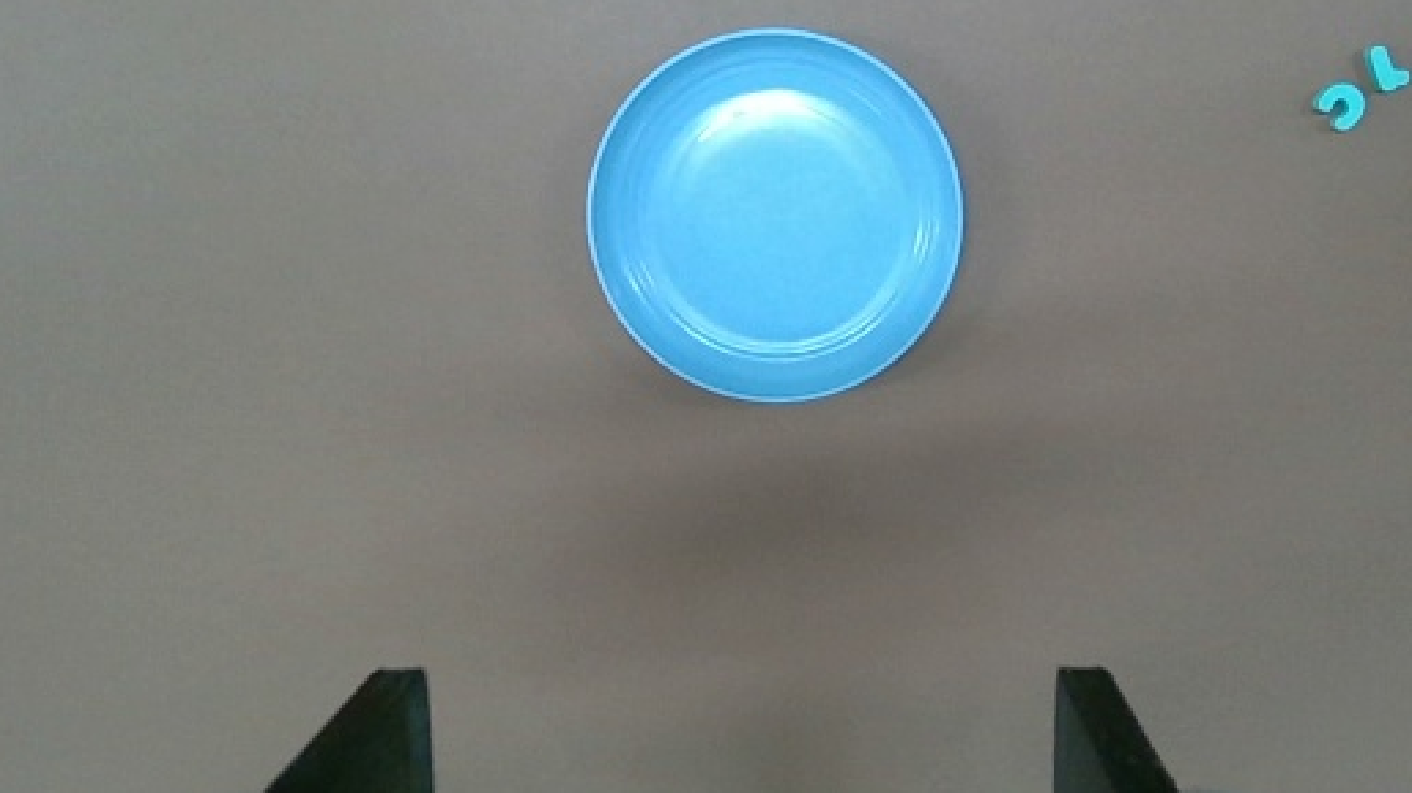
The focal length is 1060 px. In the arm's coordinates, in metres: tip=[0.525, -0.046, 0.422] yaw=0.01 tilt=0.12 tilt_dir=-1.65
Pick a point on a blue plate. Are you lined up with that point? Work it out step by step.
Blue plate: at (778, 190)
Where the gripper would land: (801, 246)
Error right in the picture ≈ -0.012 m
Error up in the picture ≈ 0.031 m
Picture right, in the arm's axes = (cos(yaw), sin(yaw)) = (cos(0.01), sin(0.01)) = (1.000, 0.010)
Picture up, in the arm's axes = (-sin(yaw), cos(yaw)) = (-0.010, 1.000)
Move = error right × picture right + error up × picture up = -0.012 × (1.000, 0.010) + 0.031 × (-0.010, 1.000) = (-0.012, 0.031) m
Target = tip + move = (0.525, -0.046) + (-0.012, 0.031) = (0.513, -0.015) m
Distance to move = √((-0.012)² + 0.031²) = 0.033 m
Lined up (within 0.02 m)? 0.033 ≥ 0.02, so no
